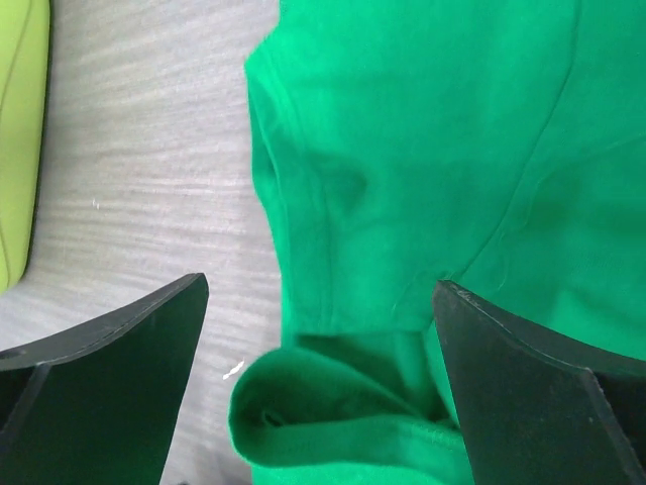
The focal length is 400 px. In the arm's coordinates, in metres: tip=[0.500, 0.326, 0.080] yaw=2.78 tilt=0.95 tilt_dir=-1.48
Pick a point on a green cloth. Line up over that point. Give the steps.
Green cloth: pixel (456, 140)
Going straight down, the gripper lands at: (367, 276)
Error right in the picture ≈ 0.040 m
Error up in the picture ≈ 0.059 m
Picture right, in the arm's axes = (cos(yaw), sin(yaw)) = (cos(2.78), sin(2.78)) = (-0.935, 0.354)
Picture up, in the arm's axes = (-sin(yaw), cos(yaw)) = (-0.354, -0.935)
Move = error right · picture right + error up · picture up = 0.040 · (-0.935, 0.354) + 0.059 · (-0.354, -0.935) = (-0.058, -0.041) m
Goal = tip + move = (0.500, 0.326) + (-0.058, -0.041) = (0.442, 0.285) m
Length of the move = √((-0.058)² + (-0.041)²) = 0.071 m
Lined up to begin with (within 0.02 m)? 0.071 ≥ 0.02, so no
